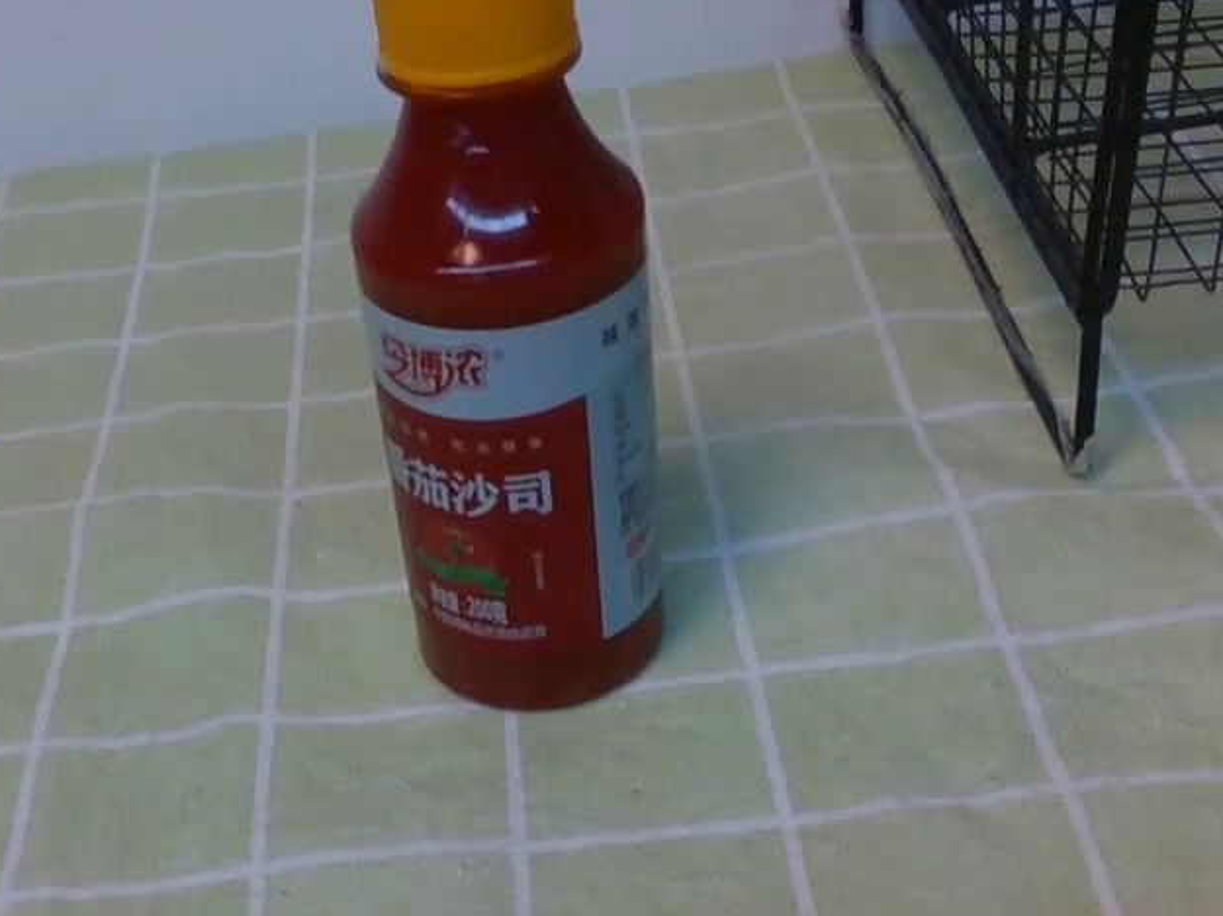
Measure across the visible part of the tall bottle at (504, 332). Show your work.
True span ≈ 4.9 cm
Endpoints: (369, 343), (652, 322)
Span in pixels = √((652 − 369)² + (343 − 322)²) = 284 px
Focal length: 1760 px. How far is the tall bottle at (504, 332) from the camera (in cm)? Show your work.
Depth = focal length × true span / span in pixels = 1760 × 4.9 / 284 = 30.4 cm
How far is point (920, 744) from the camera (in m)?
0.327
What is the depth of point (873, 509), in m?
0.381
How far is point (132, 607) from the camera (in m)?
0.389
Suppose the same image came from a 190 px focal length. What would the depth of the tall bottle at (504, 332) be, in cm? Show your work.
Depth = focal length × true span / span in pixels = 190 × 4.9 / 284 = 3.3 cm
